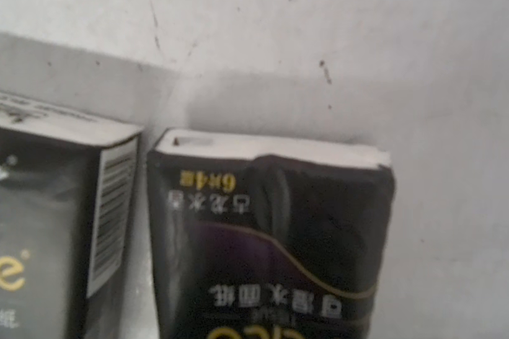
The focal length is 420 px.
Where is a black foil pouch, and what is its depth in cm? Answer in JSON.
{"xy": [268, 210], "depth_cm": 7.6}
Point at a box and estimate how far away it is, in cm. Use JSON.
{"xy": [15, 171], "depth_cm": 8.1}
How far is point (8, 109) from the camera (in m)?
0.089
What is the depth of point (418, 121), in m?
0.090
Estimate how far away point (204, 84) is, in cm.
9.4
